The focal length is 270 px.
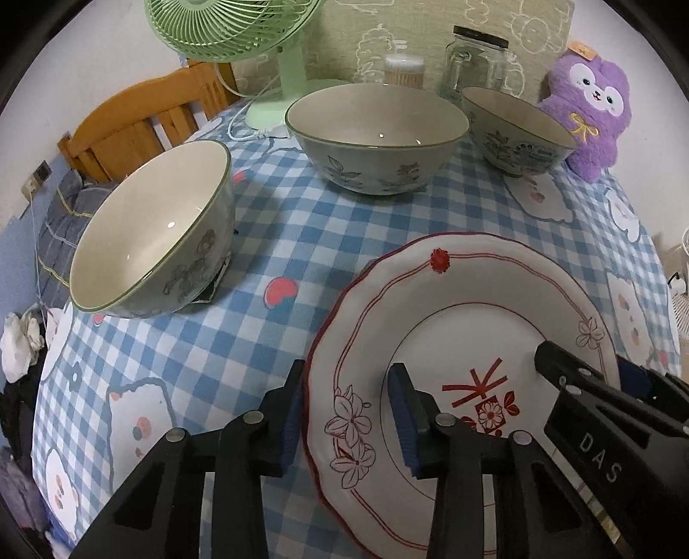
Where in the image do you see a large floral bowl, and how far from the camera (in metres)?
(375,137), 0.189 metres

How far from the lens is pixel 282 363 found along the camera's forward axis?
14.0 centimetres

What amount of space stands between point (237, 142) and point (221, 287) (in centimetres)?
20.9

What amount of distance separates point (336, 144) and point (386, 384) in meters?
0.13

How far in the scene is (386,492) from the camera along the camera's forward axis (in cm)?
9.2

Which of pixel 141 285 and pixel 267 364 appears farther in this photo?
pixel 267 364

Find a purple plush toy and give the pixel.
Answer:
(589, 112)

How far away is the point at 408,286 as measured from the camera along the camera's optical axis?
0.423ft

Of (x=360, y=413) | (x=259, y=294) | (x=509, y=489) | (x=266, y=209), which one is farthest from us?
(x=266, y=209)

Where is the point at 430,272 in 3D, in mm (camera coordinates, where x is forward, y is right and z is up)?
(131, 43, 14)

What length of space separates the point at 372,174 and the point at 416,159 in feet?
0.09

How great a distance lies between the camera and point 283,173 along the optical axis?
21.7 centimetres

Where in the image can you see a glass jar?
[477, 64]

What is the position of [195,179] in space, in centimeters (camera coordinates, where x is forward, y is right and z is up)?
(13.9, -9.9, 7.9)

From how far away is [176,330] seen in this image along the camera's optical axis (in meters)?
0.15

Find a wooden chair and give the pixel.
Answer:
(142, 120)

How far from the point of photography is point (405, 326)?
0.434 ft

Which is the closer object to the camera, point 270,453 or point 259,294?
point 270,453

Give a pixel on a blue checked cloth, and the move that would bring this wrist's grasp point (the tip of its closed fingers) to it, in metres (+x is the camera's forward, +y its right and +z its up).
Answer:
[267, 232], offset (0.053, -0.059, 0.085)

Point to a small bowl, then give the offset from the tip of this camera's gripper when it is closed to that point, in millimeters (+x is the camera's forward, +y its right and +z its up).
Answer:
(155, 232), offset (20, -139, 84)

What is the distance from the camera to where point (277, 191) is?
205mm

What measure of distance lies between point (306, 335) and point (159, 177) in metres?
0.15

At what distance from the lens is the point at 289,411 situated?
8.2cm
